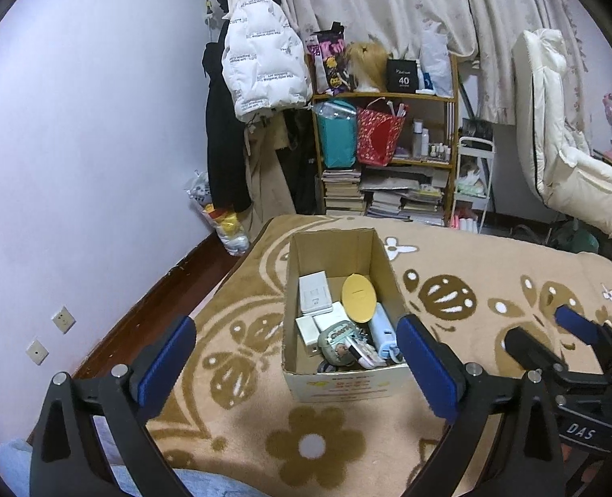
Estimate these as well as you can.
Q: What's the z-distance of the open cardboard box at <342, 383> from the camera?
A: 0.234 metres
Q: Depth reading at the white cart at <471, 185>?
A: 0.992 metres
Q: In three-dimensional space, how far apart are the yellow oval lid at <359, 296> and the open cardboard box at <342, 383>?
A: 0.167 metres
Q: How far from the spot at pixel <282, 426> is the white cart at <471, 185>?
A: 1.239 metres
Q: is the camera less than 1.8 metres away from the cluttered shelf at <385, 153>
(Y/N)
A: Y
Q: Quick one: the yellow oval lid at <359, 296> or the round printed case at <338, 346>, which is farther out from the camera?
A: the yellow oval lid
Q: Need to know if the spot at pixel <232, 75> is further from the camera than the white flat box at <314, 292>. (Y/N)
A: Y
